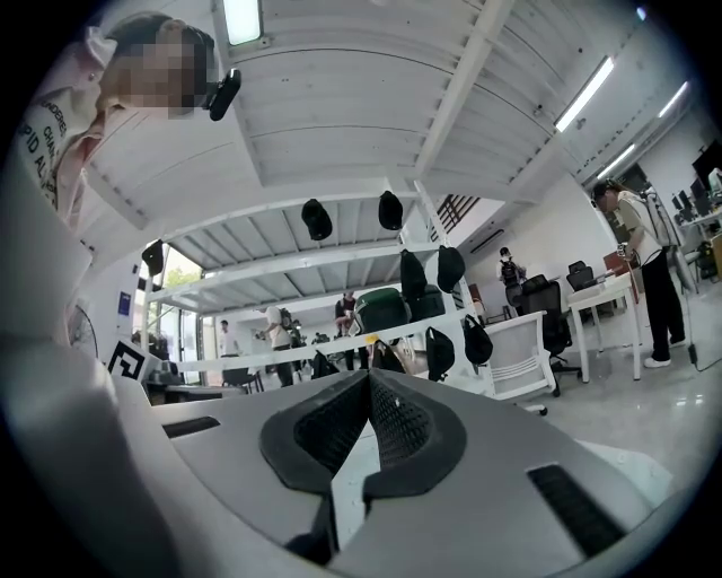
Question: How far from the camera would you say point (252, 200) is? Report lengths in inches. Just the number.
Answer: 60.4

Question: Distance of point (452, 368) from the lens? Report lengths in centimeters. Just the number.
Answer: 117.9

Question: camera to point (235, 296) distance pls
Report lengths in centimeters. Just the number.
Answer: 101.8

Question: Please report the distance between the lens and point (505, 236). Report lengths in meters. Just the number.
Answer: 3.655

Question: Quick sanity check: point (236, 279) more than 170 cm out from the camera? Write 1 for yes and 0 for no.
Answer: 0

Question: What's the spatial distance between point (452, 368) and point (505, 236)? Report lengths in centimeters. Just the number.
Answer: 434.1

